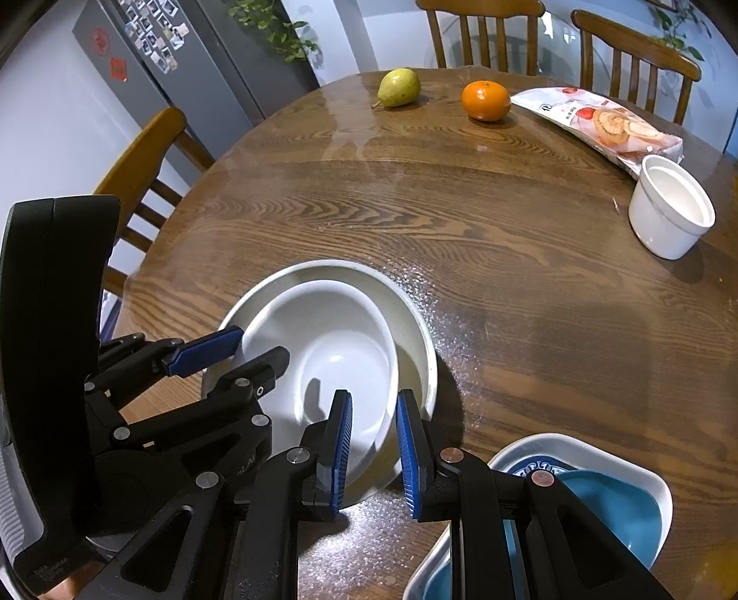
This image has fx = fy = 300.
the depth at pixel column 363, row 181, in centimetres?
29.9 centimetres
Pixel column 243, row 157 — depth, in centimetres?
42.4 centimetres
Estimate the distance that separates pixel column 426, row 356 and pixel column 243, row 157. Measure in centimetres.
45.4 centimetres
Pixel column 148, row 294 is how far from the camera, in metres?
0.327 metres
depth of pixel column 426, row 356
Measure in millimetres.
135 millimetres
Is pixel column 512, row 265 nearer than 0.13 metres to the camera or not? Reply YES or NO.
NO
